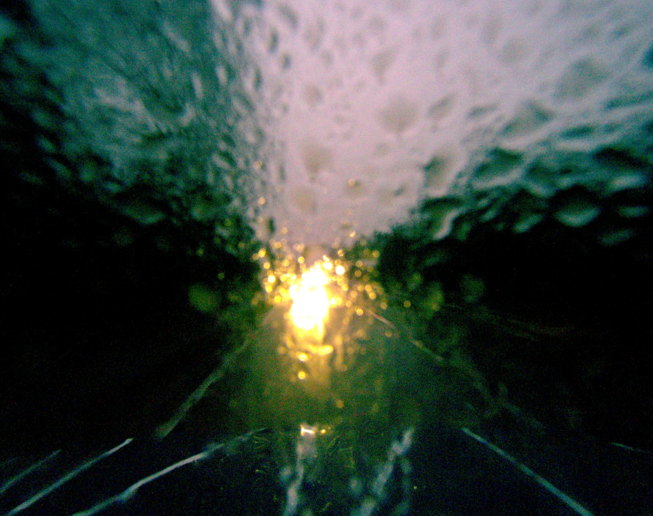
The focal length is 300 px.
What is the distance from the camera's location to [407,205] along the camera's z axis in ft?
161

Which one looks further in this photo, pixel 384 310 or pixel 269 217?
pixel 269 217

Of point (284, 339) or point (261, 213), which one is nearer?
point (284, 339)

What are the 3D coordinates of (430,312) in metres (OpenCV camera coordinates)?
(3.86, 2.05, 11.42)

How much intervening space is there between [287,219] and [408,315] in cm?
1147

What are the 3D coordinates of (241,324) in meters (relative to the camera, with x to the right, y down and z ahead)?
(-2.82, 2.21, 9.84)

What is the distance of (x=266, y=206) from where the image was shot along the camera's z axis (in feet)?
61.3

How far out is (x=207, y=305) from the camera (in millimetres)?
16230

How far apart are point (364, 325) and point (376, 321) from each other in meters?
0.82

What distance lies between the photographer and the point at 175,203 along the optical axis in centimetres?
1859

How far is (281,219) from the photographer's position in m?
20.1

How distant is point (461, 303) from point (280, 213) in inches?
465

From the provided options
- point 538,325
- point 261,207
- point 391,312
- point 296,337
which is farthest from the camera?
point 261,207

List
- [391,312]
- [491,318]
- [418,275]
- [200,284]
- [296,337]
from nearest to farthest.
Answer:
[296,337]
[491,318]
[391,312]
[200,284]
[418,275]

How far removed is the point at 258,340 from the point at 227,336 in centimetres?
93

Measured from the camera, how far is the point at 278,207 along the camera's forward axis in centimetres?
1993

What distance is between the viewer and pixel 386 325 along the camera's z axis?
30.1 feet

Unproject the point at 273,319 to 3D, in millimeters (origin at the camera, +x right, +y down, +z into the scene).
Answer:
(-1901, 2204, 10611)

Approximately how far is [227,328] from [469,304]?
1108 cm

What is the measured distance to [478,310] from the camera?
38.9 feet

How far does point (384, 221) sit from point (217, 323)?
147 feet

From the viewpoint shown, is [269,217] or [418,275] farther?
[418,275]

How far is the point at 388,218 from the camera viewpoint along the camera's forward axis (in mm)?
52961
